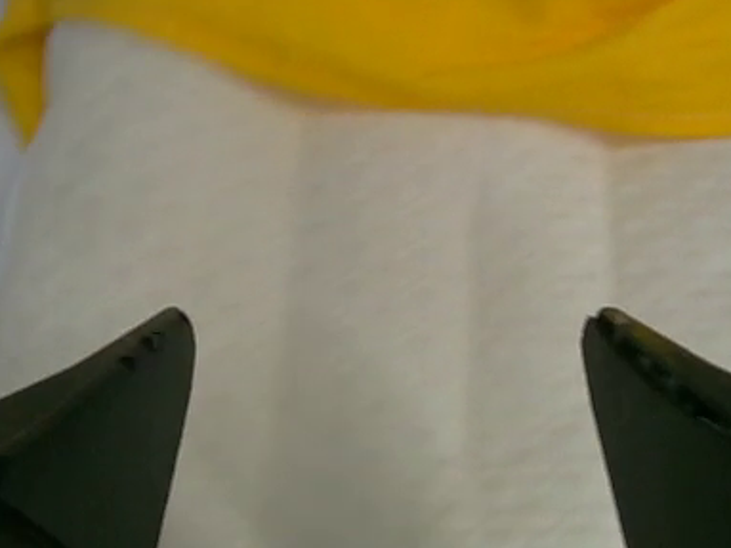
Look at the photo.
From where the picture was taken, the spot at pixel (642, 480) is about 11.8 cm away.
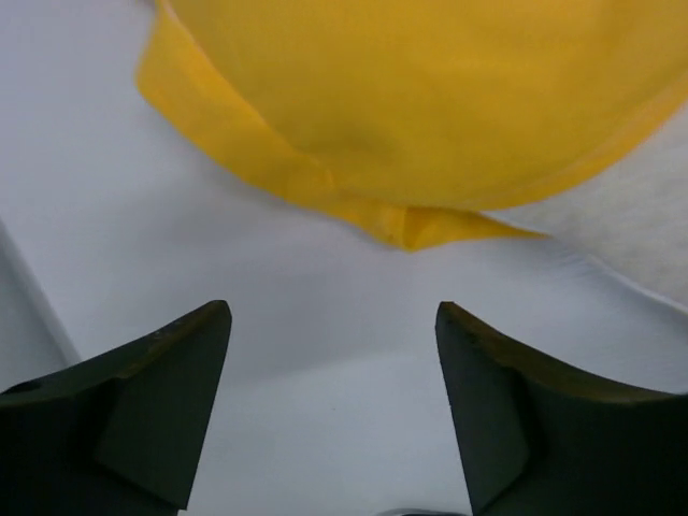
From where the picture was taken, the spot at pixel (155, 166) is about 26.5 cm away.
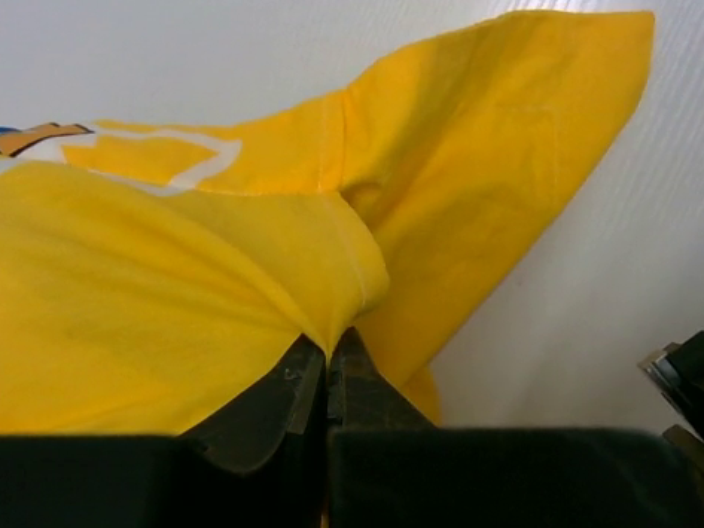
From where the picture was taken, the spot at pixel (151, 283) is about 19.9 cm away.
